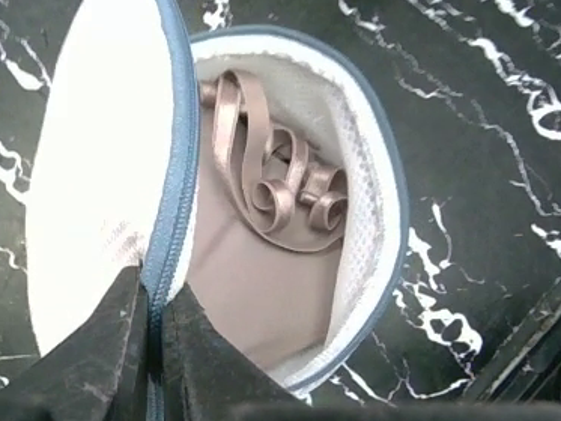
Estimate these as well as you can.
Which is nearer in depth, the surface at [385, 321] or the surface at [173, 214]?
The surface at [173, 214]
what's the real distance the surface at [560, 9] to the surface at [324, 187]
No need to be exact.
254 mm
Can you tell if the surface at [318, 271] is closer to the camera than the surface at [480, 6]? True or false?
True
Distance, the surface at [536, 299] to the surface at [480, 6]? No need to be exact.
198 mm
